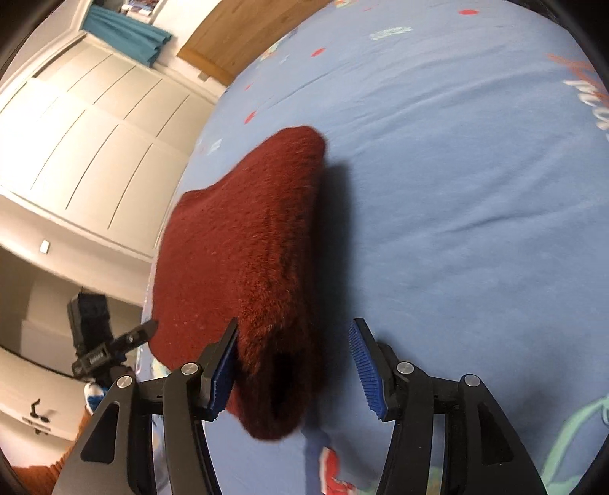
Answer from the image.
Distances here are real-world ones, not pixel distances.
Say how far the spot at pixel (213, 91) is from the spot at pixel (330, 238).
around 205.0 centimetres
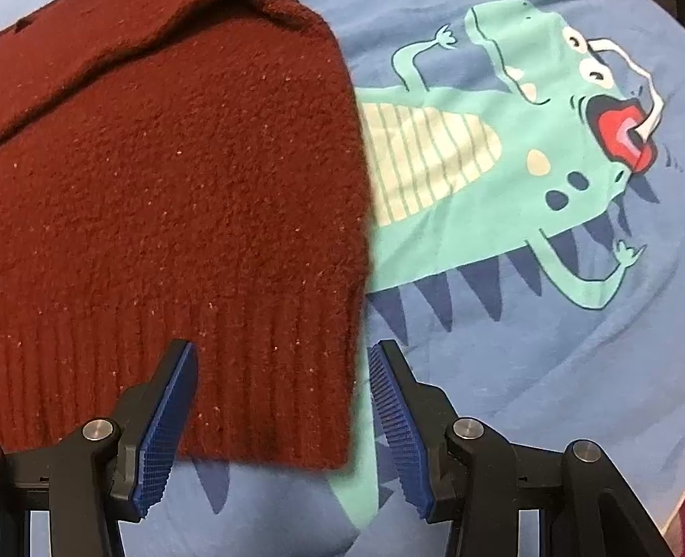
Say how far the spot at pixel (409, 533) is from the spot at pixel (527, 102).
around 24.6 centimetres
